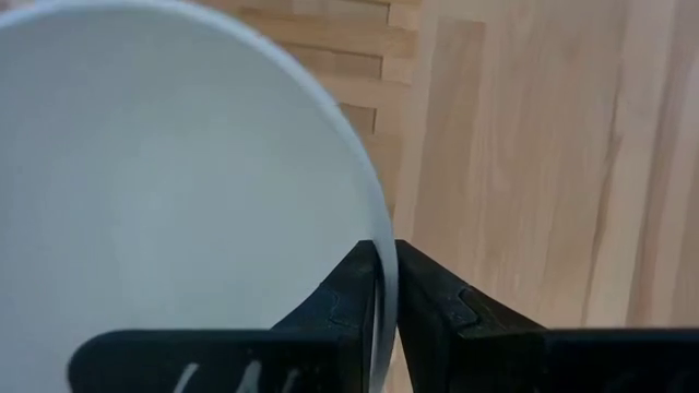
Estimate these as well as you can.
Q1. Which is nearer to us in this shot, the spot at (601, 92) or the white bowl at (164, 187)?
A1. white bowl at (164, 187)

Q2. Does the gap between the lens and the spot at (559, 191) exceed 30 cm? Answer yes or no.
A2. Yes

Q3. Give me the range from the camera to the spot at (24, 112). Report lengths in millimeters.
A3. 109

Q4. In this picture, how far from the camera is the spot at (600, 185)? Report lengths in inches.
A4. 14.0

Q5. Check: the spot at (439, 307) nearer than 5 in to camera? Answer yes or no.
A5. Yes

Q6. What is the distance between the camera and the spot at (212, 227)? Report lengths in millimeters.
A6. 138

